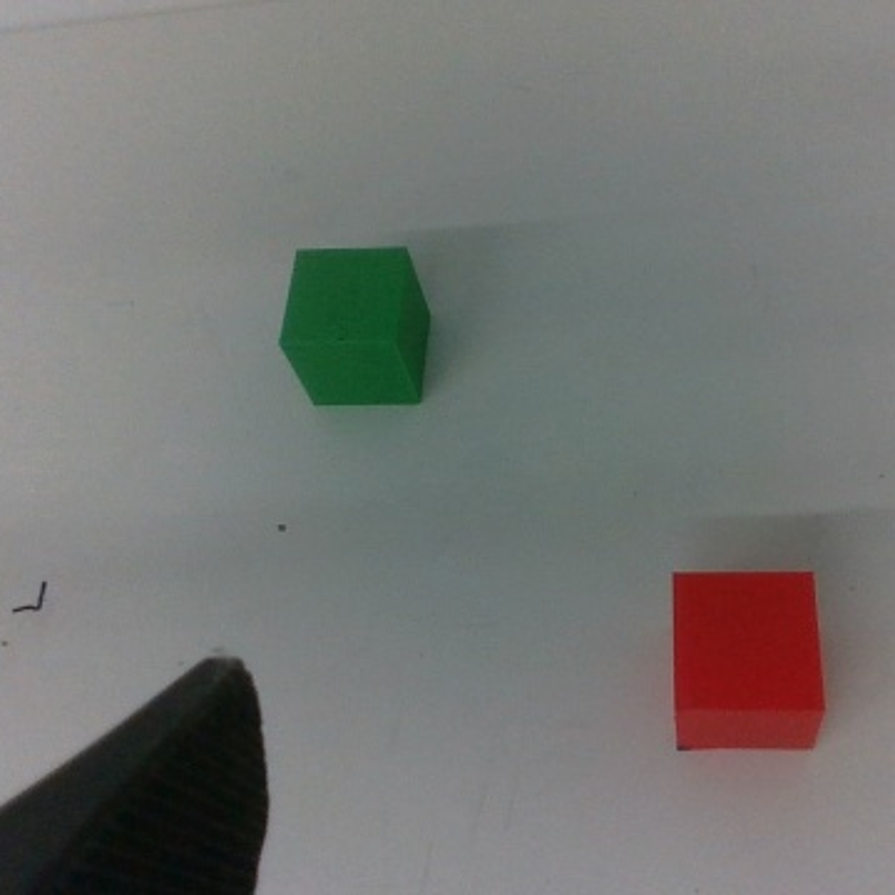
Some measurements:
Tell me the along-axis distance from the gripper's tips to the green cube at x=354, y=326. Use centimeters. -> Along the tool axis, the green cube at x=354, y=326 sits beyond the tool tip by 34.6 centimeters.
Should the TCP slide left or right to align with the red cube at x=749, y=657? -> Measured against the claw, the red cube at x=749, y=657 lies right.
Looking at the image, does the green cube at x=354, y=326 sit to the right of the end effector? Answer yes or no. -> no
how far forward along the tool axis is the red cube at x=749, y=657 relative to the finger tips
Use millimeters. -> The approach depth from the fingertips to the red cube at x=749, y=657 is about 226 millimeters.
